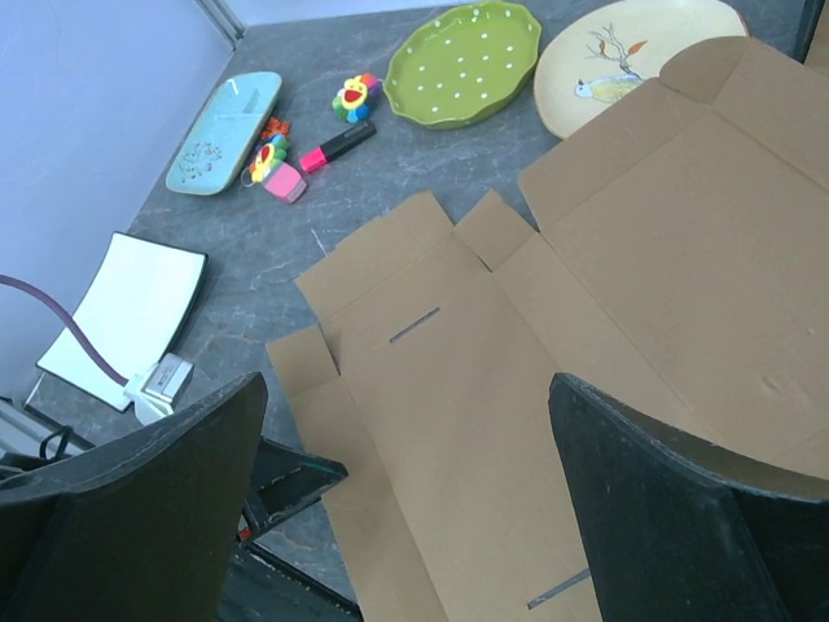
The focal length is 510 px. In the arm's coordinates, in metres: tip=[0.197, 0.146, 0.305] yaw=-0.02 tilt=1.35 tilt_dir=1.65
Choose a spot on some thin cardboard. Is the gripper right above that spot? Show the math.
Thin cardboard: at (669, 285)
Spot straight below the gripper: (555, 496)
Offset right in the picture ≈ 0.114 m
Offset up in the picture ≈ 0.160 m
Picture right, in the arm's axes = (cos(yaw), sin(yaw)) = (cos(-0.02), sin(-0.02)) = (1.000, -0.020)
Picture up, in the arm's axes = (-sin(yaw), cos(yaw)) = (0.020, 1.000)
Move = offset right × picture right + offset up × picture up = 0.114 × (1.000, -0.020) + 0.160 × (0.020, 1.000) = (0.117, 0.158) m
New position = tip + move = (0.197, 0.146) + (0.117, 0.158) = (0.314, 0.304) m
Distance to move = √(0.117² + 0.158²) = 0.197 m
Lined up (within 0.02 m)? 0.197 ≥ 0.02, so no
